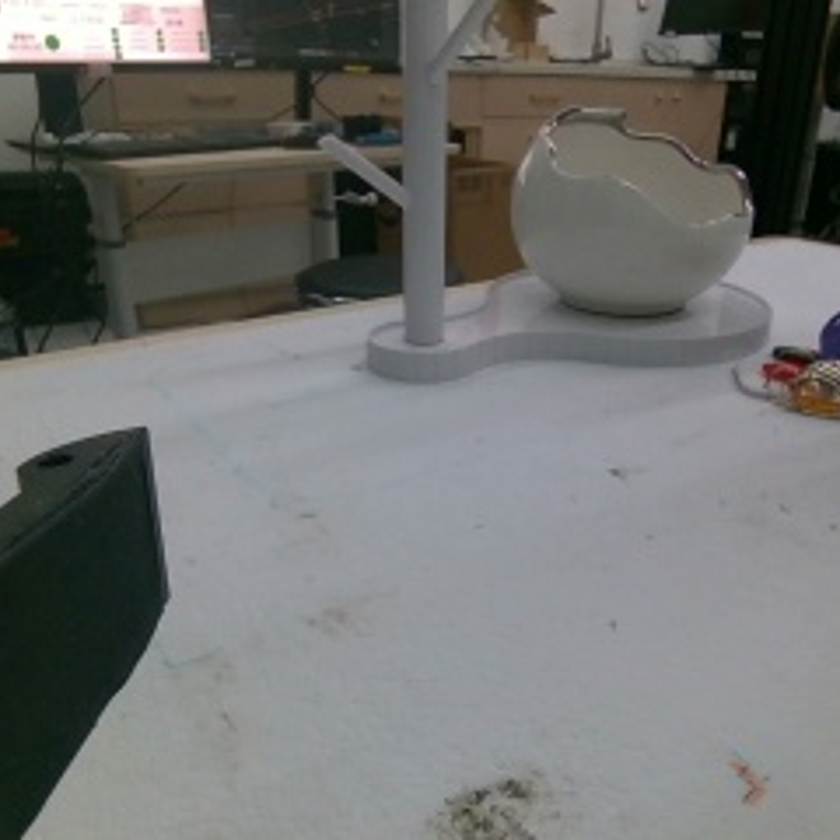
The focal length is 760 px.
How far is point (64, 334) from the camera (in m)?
2.257
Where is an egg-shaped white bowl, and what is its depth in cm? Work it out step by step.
Pixel: (631, 215)
Endpoints: (518, 172), (726, 272)
Size in pixels = √((726 - 518)² + (272 - 172)²) = 231 px
Real size ≈ 12.6 cm
Depth = focal length × real size / size in pixels = 760 × 12.6 / 231 = 41.5 cm
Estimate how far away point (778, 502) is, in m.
0.263
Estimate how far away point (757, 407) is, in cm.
34.2
